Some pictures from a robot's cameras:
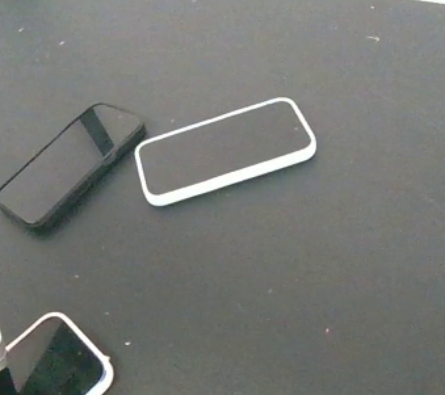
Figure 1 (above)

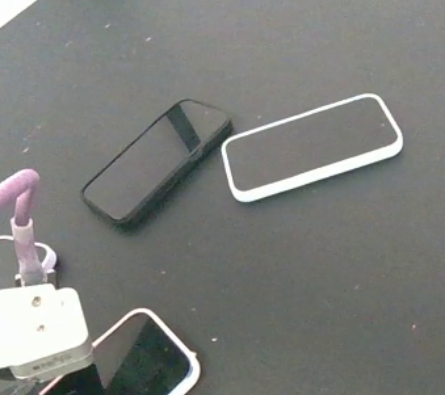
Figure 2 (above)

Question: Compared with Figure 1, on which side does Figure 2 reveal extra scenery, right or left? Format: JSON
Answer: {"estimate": "left"}

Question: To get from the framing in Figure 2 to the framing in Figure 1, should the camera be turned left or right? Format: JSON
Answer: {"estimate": "right"}

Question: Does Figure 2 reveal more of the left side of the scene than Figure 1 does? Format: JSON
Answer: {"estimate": "yes"}

